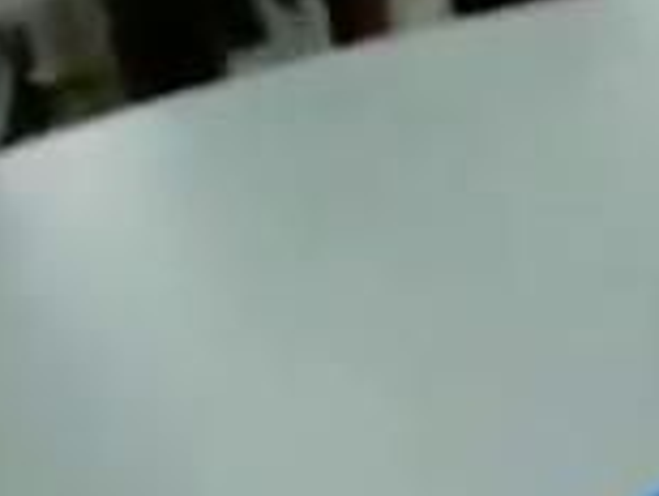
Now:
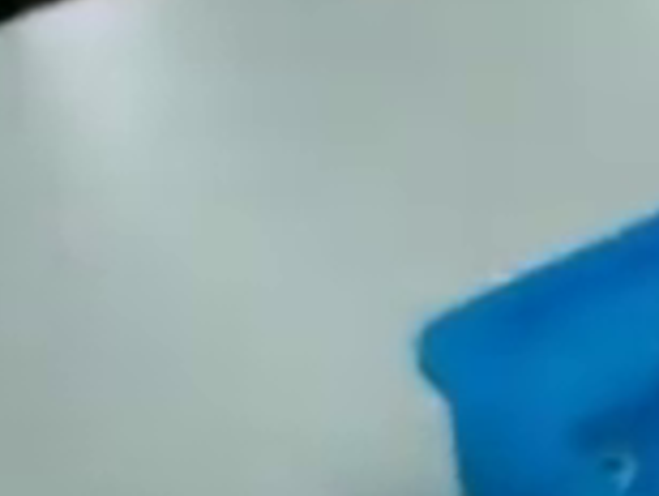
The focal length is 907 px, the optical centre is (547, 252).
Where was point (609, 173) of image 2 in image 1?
[568, 398]
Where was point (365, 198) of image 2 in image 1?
[287, 436]
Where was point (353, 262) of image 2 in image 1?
out of view
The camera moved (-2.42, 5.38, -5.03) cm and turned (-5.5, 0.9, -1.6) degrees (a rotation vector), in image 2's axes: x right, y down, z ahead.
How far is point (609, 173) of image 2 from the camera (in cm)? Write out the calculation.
In image 1: (568, 398)
Lens distortion: small
With the camera's turn undone = (568, 398) rotated by (5.5, -0.9, 1.6) degrees = (551, 310)
Disparity in y = 310 - 173 = 137 px
Pixels from centre = 310 - 252 = 58 px
Depth = (focal length * move down - pixels from centre * move ahead) / disparity = (907 * 5.38 - 58 * (-5.03)) / 137 = (4879.66 - (-291.74)) / 137 = 5171.4 / 137 = 37.7 cm
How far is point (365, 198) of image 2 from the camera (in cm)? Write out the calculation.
In image 1: (287, 436)
Lens distortion: too large to triangulate
Estimated depth ≈ 35.7 cm
